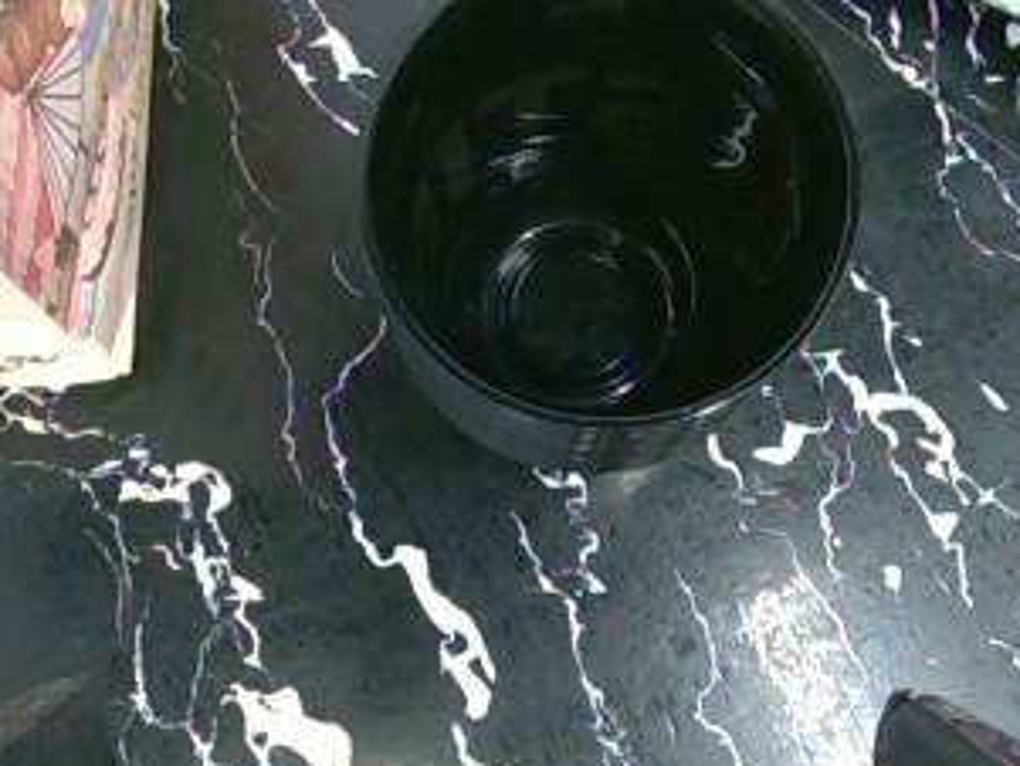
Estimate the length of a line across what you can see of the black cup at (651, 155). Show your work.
True size ≈ 9.0 cm
Opposite edges: (404, 355), (802, 33)
Apparent size = √((802 − 404)² + (355 − 33)²) = 512 px
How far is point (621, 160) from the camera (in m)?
0.300
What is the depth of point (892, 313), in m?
0.379
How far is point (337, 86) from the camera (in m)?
0.380
